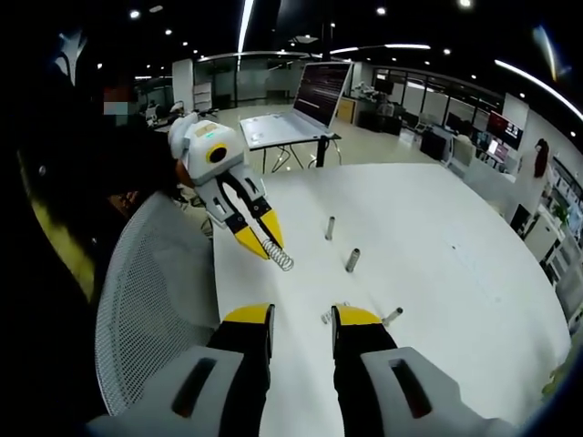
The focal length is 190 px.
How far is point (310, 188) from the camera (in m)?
0.58
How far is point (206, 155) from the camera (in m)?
0.18
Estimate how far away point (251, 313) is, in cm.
9.1
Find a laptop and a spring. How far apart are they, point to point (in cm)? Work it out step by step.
Laptop: pixel (308, 120), depth ≈ 62.8 cm
Spring: pixel (274, 250), depth ≈ 22.3 cm
Offset in the image plane ≈ 40.7 cm
Depth offset = 62.8 - 22.3 = 40.5 cm
Straight-line distance = √(offset in the image plane² + depth offset²) = √(40.7² + 40.5²) = 57.4 cm
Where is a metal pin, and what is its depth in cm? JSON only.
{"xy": [355, 255], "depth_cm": 32.3}
